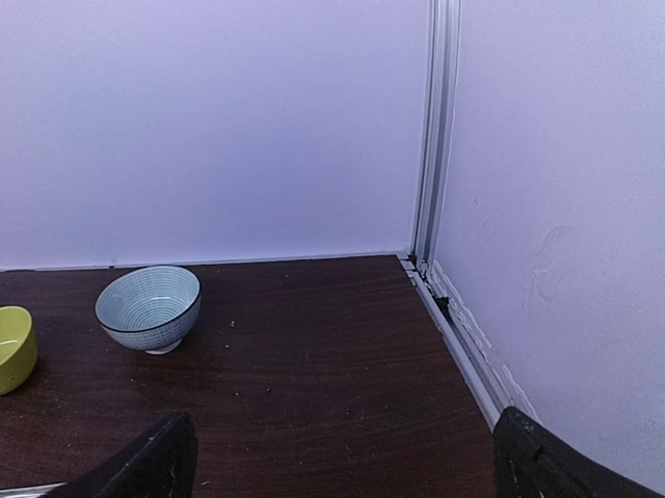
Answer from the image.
Does the blue-white bowl at (x=149, y=307) sit beyond the 160 mm mark from the camera? Reply YES or NO.
Answer:
YES
Does pixel (x=89, y=459) sit beyond the 100 mm mark from the camera? Reply YES or NO.
Answer:
YES
Does pixel (x=251, y=183) sit beyond the 300 mm mark from the camera? Reply YES or NO.
Answer:
YES
Does pixel (x=181, y=201) sit beyond the 300 mm mark from the camera? Reply YES or NO.
Answer:
YES
Does pixel (x=47, y=196) sit beyond the 1000 mm mark from the camera? Reply YES or NO.
Answer:
NO
